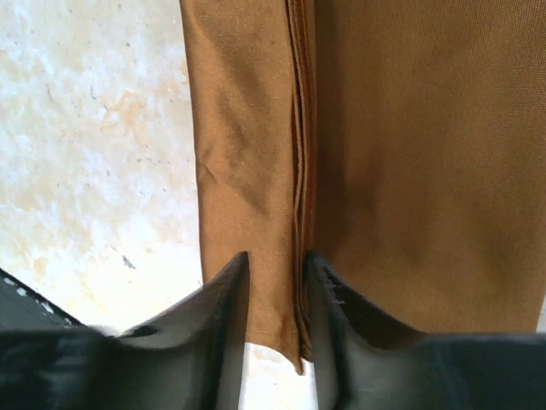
Based on this photo, what's the distance between the spot at (43,38) and the spot at (31,159), in centimetres? Tell me briefly.
=> Just about 8.3 cm.
For this photo, is the spot at (31,159) or the spot at (258,32) closer to the camera? Tell me briefly.
=> The spot at (258,32) is closer to the camera.
How far does the camera sit from the spot at (321,316), in centimetres? Tell me briefly.
=> The depth is 9.3 cm.
Which lies at a shorter distance from the camera: the spot at (117,225) or the spot at (447,204)? Tell me briefly.
=> I'd say the spot at (447,204).
As seen in the photo, which lies farther from the camera: the spot at (43,38) or the spot at (82,277)? Tell me briefly.
=> The spot at (82,277) is further away.
